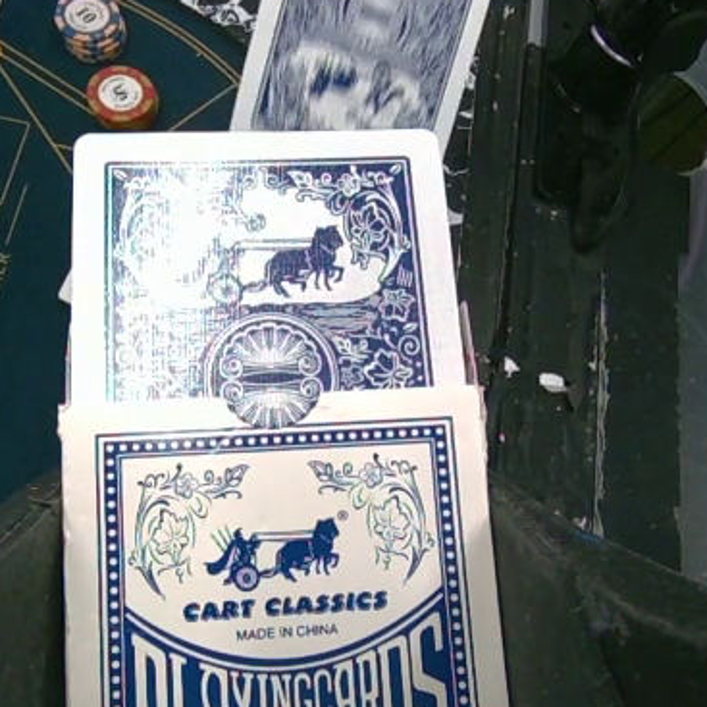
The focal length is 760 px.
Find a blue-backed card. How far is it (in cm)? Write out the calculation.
Position in the image: (262, 270)
Edge pixels: (74, 280), (454, 277)
Apparent span = √((454 − 74)² + (280 − 277)²) = 380 px
Real span ≈ 6.2 cm
Depth = focal length × real span / apparent span = 760 × 6.2 / 380 = 12.4 cm
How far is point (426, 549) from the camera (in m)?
0.10
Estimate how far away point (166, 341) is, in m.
0.12
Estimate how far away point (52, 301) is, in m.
0.43
